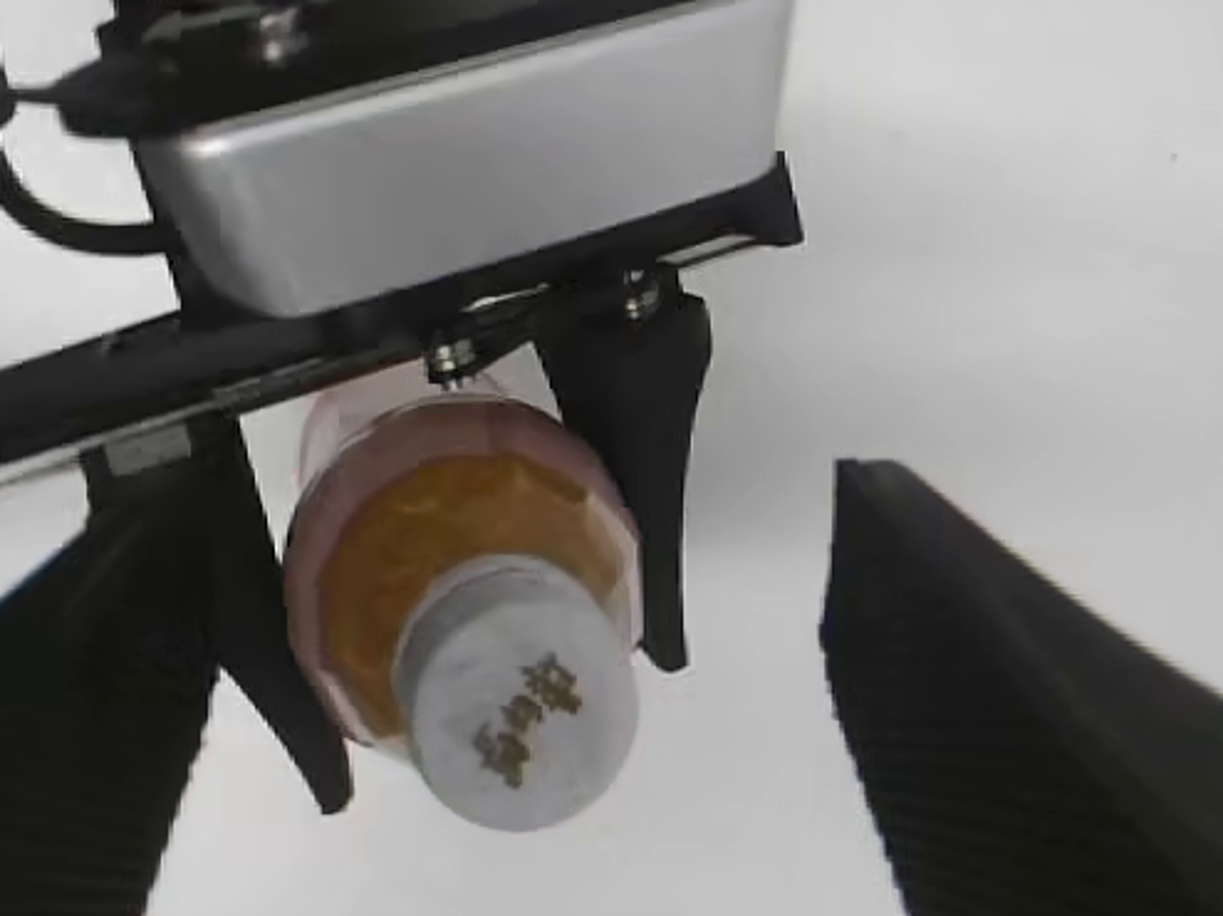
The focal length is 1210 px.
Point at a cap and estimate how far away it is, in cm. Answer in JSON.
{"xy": [513, 669], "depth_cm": 15.1}
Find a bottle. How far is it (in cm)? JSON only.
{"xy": [464, 583], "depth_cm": 16.4}
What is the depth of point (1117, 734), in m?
0.074
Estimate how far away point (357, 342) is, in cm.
18.4
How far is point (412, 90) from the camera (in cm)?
12.6
